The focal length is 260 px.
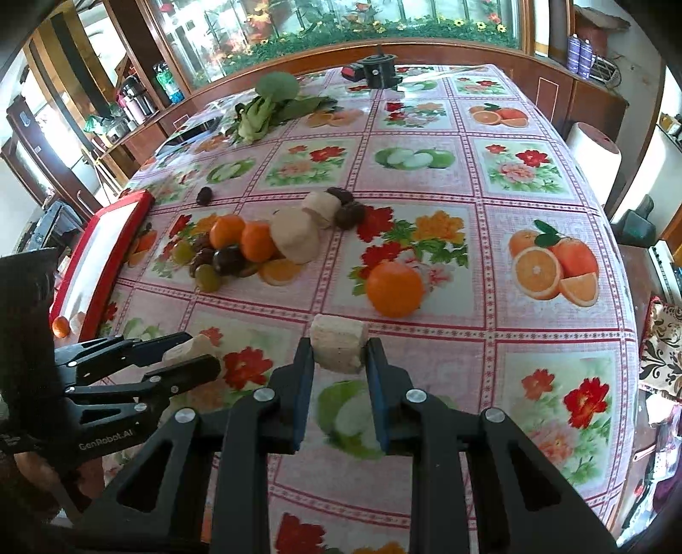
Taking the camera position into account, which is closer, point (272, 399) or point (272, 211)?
point (272, 399)

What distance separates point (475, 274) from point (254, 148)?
33.2cm

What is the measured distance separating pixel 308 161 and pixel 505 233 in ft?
0.729

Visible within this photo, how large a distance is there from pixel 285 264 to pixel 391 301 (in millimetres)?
99

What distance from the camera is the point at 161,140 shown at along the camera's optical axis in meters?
1.160

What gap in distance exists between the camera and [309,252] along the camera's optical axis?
204 millimetres

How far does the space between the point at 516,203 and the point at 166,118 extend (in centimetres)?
170.4

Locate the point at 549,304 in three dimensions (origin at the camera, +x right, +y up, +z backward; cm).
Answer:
(14.8, -1.7, -14.0)

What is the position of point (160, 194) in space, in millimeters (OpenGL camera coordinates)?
(-300, 146, -353)

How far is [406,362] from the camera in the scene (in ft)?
0.504

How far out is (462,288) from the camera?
16.8 cm

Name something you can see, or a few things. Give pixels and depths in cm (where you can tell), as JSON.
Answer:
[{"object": "red-rimmed tray", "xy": [107, 256]}, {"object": "small orange", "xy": [61, 326]}, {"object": "lone orange", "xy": [394, 290], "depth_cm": 15.3}]

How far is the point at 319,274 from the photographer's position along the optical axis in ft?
0.660

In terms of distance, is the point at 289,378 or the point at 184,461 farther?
the point at 289,378

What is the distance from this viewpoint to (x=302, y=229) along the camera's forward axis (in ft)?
0.631

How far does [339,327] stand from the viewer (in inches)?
4.48

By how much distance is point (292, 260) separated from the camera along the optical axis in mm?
209
